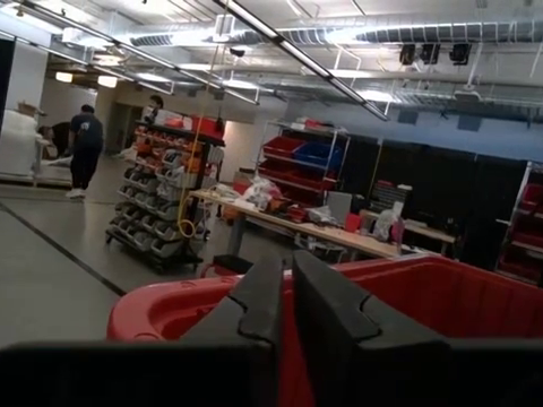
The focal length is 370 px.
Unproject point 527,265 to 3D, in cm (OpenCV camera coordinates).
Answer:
(190.3, 46.0, 279.2)

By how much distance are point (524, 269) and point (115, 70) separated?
5179 mm

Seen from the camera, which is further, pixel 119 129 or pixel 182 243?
pixel 119 129

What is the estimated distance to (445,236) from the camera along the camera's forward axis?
327.0 centimetres

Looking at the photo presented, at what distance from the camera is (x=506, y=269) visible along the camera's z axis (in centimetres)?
287.8

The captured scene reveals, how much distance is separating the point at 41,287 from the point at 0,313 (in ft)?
1.276

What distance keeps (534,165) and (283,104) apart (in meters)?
3.072

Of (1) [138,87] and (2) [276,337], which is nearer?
(2) [276,337]

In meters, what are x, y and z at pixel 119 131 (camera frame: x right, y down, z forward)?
(-2.107, -0.993, 4.960)

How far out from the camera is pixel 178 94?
5.056 metres

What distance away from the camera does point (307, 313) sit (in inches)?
3.41

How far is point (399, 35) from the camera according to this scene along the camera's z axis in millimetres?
3264

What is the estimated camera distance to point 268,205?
2791 mm

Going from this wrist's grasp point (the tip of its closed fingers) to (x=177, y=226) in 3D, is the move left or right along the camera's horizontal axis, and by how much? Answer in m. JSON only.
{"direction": "left", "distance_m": 0.823}

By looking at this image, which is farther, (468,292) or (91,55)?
(91,55)

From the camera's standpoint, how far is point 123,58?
16.487ft

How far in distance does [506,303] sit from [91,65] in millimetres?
5722

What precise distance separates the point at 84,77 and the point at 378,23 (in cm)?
390.9

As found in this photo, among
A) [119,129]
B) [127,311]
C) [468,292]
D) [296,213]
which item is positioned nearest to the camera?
[127,311]

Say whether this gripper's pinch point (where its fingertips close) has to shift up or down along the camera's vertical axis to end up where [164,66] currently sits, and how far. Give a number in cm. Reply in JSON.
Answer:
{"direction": "up", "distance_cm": 190.0}

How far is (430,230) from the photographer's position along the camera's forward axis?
11.042 ft

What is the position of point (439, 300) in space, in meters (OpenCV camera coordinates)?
(0.167, 0.097, 0.371)

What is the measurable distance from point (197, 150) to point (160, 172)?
1.345 ft

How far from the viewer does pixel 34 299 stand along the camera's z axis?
208.6 centimetres

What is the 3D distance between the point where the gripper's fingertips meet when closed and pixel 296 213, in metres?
2.513

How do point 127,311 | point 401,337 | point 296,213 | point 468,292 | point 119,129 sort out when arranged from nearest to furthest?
point 401,337 → point 127,311 → point 468,292 → point 296,213 → point 119,129

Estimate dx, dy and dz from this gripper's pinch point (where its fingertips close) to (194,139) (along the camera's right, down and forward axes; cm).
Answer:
(-66.8, -56.4, 298.8)
